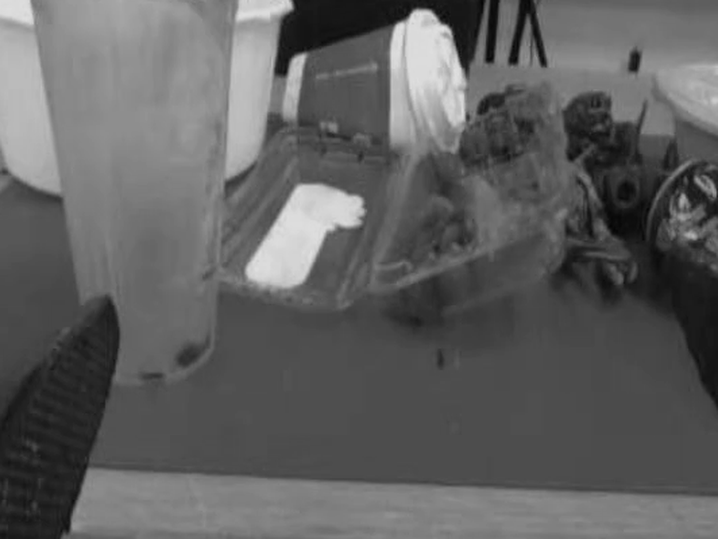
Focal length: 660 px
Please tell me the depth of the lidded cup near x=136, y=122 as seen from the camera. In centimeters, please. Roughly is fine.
It's about 24 centimeters away.
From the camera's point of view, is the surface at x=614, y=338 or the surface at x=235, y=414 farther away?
The surface at x=614, y=338 is farther.
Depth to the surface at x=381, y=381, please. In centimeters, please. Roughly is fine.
Around 29 centimeters.
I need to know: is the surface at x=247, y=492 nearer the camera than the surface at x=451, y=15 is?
yes
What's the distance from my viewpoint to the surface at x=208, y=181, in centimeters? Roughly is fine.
It's 26 centimeters away.
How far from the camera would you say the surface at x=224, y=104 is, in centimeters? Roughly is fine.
26 centimeters.
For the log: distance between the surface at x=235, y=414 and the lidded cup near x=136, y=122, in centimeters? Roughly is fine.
Somewhere around 10 centimeters.
